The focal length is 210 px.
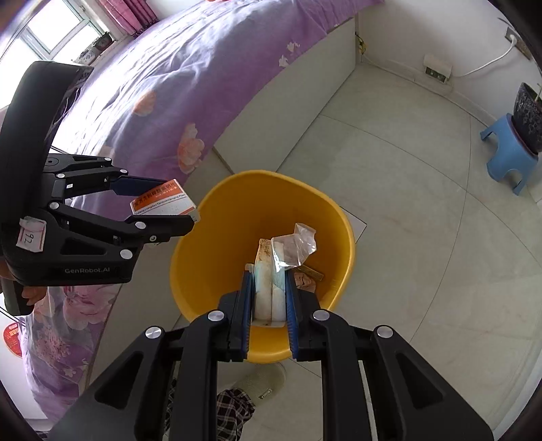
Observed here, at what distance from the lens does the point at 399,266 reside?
512 millimetres

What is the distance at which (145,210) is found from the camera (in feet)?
0.482

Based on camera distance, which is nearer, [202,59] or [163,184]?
[163,184]

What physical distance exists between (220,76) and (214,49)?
56 mm

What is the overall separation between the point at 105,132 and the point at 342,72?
903 millimetres

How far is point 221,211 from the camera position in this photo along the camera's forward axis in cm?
30.9

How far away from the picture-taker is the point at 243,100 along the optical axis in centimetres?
32.4

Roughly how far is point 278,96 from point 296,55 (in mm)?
142

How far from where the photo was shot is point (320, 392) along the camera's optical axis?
45.0 centimetres

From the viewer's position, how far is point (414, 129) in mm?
620

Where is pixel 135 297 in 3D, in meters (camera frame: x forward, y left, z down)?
(0.398, 0.323, 0.177)

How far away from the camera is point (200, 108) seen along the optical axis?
27.3 centimetres

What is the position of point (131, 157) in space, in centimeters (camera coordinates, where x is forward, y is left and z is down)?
(24.0, 20.0, -9.3)

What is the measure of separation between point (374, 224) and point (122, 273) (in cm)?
61.9

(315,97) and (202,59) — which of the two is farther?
(315,97)

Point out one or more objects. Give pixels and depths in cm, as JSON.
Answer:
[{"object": "slipper", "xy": [262, 382], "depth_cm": 46.1}]

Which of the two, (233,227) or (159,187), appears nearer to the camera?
(159,187)

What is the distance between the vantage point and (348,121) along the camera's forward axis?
27.40 inches
